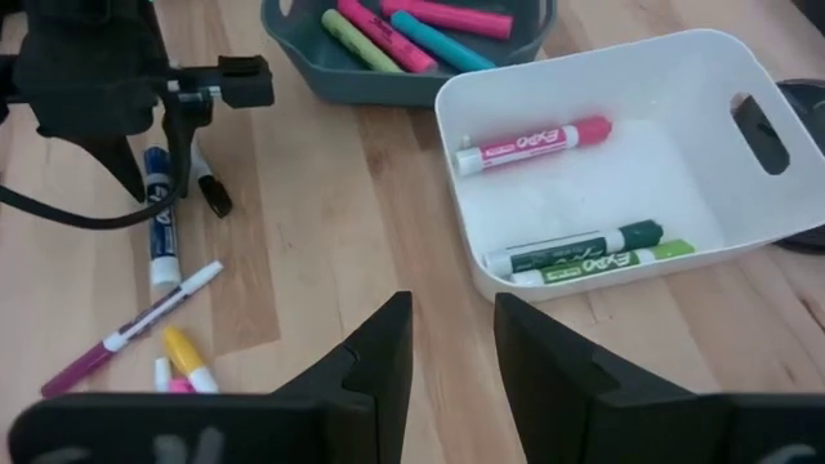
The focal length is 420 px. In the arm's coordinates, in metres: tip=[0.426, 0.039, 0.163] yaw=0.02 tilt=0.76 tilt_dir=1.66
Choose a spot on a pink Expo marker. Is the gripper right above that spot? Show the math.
Pink Expo marker: pixel (534, 142)
Going straight down, the gripper lands at: (448, 367)
Error right in the picture: about 0.067 m
Error up in the picture: about 0.157 m
Picture right, in the arm's axes = (cos(yaw), sin(yaw)) = (cos(0.02), sin(0.02)) = (1.000, 0.020)
Picture up, in the arm's axes = (-sin(yaw), cos(yaw)) = (-0.020, 1.000)
Move = error right * picture right + error up * picture up = 0.067 * (1.000, 0.020) + 0.157 * (-0.020, 1.000) = (0.064, 0.158) m
Goal = tip + move = (0.426, 0.039) + (0.064, 0.158) = (0.490, 0.197) m
Distance to move = sqrt(0.064^2 + 0.158^2) = 0.170 m
Lined up (within 0.02 m)? 0.170 >= 0.02, so no
